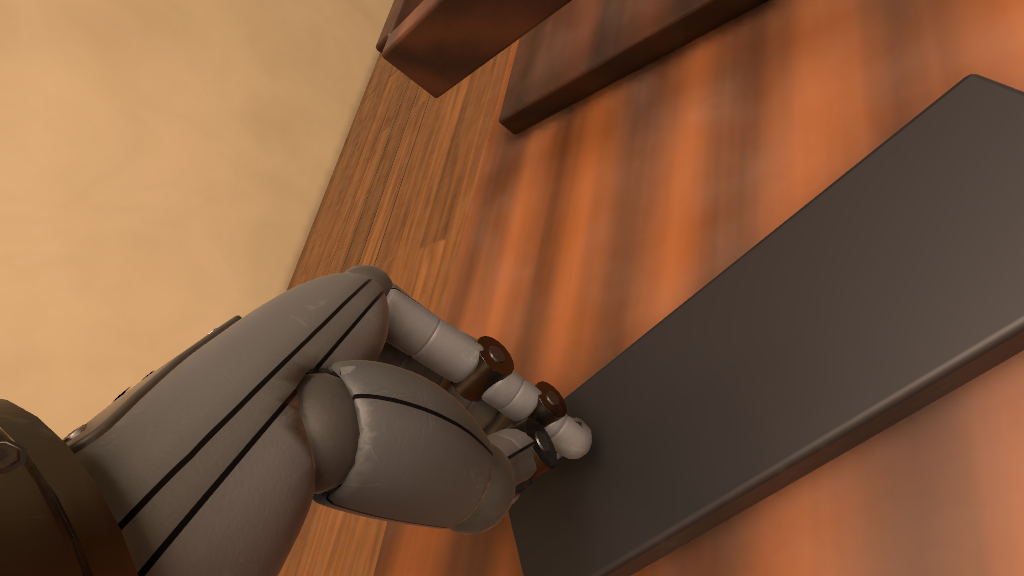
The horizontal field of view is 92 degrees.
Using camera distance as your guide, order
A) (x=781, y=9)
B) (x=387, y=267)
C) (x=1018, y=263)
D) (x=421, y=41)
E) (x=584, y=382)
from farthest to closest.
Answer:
(x=387, y=267)
(x=421, y=41)
(x=781, y=9)
(x=584, y=382)
(x=1018, y=263)

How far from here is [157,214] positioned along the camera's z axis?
1.881 metres

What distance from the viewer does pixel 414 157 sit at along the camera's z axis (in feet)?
5.529

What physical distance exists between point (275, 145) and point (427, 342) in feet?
7.986

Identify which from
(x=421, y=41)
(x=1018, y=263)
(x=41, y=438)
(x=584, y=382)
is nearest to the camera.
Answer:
(x=41, y=438)

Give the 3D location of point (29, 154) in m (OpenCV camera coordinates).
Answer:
(-1.621, -0.449, 1.658)

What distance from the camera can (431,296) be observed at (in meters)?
1.223

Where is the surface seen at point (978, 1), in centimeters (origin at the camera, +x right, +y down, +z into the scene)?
(13.1, -8.1, 13.9)

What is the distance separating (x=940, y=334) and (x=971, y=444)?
0.96 inches

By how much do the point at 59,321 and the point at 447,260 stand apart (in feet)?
4.674

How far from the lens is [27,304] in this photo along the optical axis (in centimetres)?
160.3

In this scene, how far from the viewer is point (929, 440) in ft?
0.360

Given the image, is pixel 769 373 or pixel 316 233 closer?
pixel 769 373

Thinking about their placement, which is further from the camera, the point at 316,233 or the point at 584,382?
the point at 316,233

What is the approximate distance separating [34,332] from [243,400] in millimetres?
2164

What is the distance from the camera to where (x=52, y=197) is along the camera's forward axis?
1682mm

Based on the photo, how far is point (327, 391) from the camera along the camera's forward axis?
0.077 meters

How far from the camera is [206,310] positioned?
1947 mm

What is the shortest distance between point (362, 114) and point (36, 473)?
2635mm

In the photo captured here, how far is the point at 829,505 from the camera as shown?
118mm

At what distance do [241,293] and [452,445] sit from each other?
2.247 metres

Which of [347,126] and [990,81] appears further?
[347,126]

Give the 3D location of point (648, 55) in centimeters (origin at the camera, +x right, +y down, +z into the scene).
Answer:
(6.3, -10.8, 22.8)
